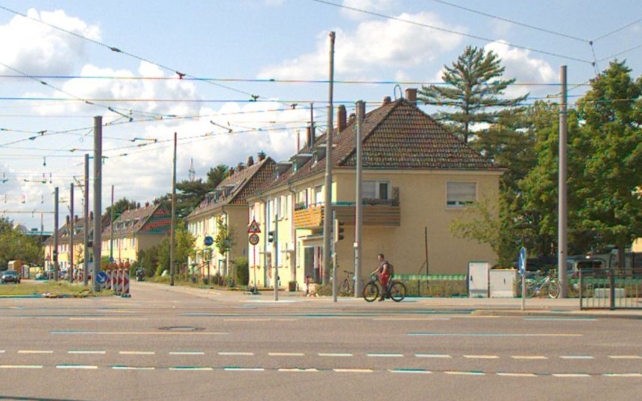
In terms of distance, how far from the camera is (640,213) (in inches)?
1966

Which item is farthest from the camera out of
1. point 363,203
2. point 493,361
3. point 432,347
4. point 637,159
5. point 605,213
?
point 363,203

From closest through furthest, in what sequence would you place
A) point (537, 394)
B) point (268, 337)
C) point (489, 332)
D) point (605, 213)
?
point (537, 394)
point (268, 337)
point (489, 332)
point (605, 213)

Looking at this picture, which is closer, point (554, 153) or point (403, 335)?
point (403, 335)

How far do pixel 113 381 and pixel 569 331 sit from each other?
10.4 meters

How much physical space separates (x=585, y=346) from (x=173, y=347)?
20.8ft

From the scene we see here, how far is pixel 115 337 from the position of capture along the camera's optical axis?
18769 millimetres

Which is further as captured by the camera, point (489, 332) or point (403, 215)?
point (403, 215)

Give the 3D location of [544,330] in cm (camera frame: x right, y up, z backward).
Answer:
(390, -218, -2151)

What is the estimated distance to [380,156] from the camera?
6463cm

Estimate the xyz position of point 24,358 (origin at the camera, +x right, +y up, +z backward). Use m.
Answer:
(-3.93, -2.00, -15.68)

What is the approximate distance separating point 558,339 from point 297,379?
7095mm

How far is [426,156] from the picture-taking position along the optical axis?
65.2m

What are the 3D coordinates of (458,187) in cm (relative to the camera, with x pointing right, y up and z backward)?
(725, 63, -6519)

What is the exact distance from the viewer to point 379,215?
62.9m

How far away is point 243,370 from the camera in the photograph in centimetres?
1493

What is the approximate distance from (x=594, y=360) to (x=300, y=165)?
61.5m

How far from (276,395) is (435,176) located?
52.6 metres

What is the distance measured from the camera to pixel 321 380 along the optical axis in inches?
557

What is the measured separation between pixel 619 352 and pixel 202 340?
20.3 feet

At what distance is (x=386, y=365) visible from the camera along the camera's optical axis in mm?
15763

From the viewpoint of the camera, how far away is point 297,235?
240 ft

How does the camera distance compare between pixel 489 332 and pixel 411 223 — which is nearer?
pixel 489 332
